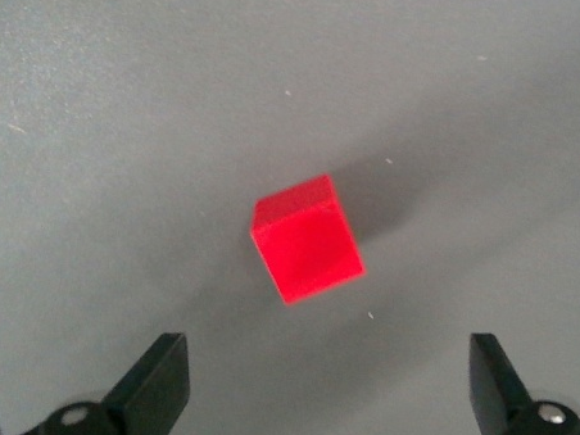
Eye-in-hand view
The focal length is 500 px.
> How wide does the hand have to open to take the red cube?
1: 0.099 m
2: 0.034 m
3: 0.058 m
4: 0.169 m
2
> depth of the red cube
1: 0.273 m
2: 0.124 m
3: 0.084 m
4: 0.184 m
4
